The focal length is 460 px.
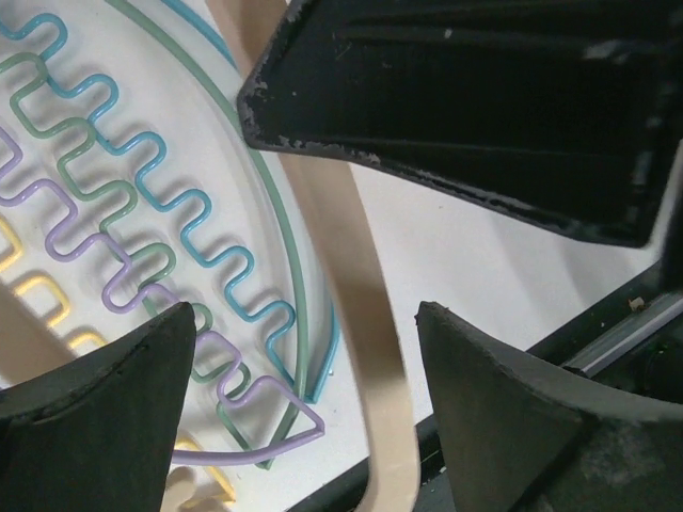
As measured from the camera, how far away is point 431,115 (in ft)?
0.227

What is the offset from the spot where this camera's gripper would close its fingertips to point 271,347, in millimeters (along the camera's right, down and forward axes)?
(-38, 46, 173)

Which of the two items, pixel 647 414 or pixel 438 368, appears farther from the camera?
pixel 438 368

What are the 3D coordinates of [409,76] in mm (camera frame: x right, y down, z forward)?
(10, -27, 69)

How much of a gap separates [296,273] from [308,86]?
0.250 metres

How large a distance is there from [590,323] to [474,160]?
0.403 meters

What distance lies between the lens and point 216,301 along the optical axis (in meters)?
0.312

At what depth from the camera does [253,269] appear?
0.321 m

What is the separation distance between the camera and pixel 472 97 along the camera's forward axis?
0.209 ft

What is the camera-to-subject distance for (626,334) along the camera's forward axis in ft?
1.371

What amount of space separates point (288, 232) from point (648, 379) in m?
0.327

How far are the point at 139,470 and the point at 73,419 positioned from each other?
0.115ft

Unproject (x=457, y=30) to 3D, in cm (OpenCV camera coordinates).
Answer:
(1.5, -3.0, 6.1)

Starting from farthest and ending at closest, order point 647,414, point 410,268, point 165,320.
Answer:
point 410,268 → point 165,320 → point 647,414

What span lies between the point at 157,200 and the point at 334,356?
0.167m

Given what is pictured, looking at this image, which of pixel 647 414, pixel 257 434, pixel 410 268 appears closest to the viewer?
pixel 647 414

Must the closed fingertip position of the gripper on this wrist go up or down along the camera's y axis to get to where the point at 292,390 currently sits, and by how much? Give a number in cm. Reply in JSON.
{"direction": "down", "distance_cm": 7.7}

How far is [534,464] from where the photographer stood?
0.249ft

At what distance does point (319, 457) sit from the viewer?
1.094 ft

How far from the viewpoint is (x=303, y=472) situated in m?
0.329

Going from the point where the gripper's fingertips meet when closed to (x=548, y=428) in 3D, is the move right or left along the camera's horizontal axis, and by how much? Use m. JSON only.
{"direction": "right", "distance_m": 0.043}

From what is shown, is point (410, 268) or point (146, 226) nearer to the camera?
point (146, 226)

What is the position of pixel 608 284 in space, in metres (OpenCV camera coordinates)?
(0.234, 0.025, 0.416)

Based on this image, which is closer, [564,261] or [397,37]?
[397,37]

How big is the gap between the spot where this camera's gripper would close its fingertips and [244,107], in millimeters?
73

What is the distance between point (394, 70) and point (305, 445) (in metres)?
0.310

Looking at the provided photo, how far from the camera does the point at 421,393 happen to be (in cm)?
36.1
